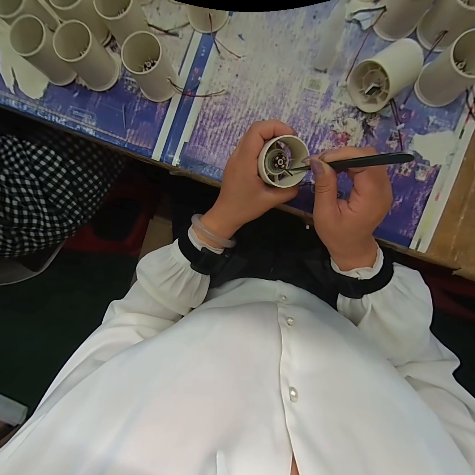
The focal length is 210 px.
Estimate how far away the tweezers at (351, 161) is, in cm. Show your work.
Opposite edges: (290, 170), (412, 154)
Actual size across the line of sight ~ 11.1 cm
Size in the image = sqrt((412 - 290)**2 + (170 - 154)**2) = 123 px
Distance from the camera = focal length * actual size / size in the image = 210 * 11.1 / 123 = 19.0 cm
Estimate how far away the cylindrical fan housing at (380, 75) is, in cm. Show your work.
Opposite edges: (352, 100), (420, 46)
Actual size across the line of sight ~ 10.4 cm
Size in the image = sqrt((420 - 352)**2 + (100 - 46)**2) = 87 px
Distance from the camera = focal length * actual size / size in the image = 210 * 10.4 / 87 = 25.1 cm
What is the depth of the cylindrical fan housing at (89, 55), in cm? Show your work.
Opposite edges: (58, 26), (114, 84)
Actual size across the line of sight ~ 10.8 cm
Size in the image = sqrt((114 - 58)**2 + (84 - 26)**2) = 81 px
Distance from the camera = focal length * actual size / size in the image = 210 * 10.8 / 81 = 28.0 cm
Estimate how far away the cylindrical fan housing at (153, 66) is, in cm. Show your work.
Opposite edges: (131, 34), (167, 99)
Actual size across the line of sight ~ 9.9 cm
Size in the image = sqrt((167 - 131)**2 + (99 - 34)**2) = 74 px
Distance from the camera = focal length * actual size / size in the image = 210 * 9.9 / 74 = 28.1 cm
